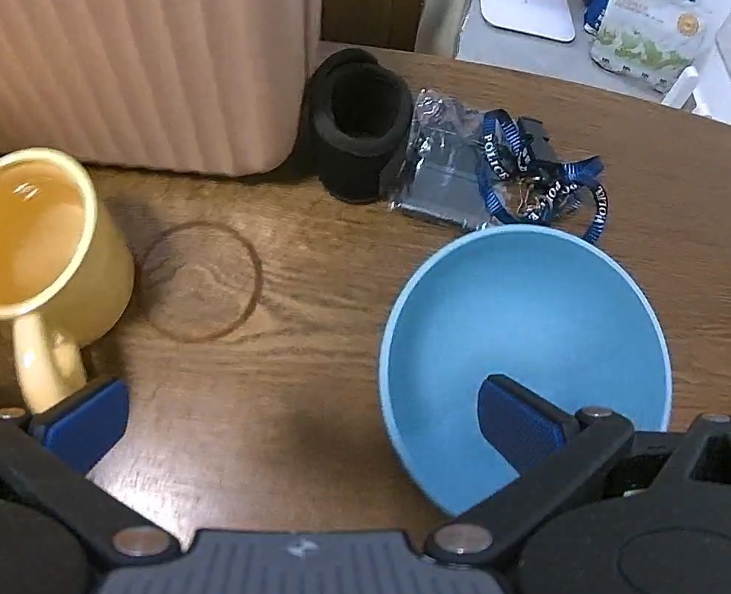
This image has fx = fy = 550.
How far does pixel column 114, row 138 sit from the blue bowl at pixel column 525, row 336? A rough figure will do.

Straight line: 0.26 m.

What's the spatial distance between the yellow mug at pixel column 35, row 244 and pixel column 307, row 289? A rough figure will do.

About 0.17 m, straight-line.

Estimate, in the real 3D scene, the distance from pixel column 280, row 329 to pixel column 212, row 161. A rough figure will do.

Straight line: 0.11 m.

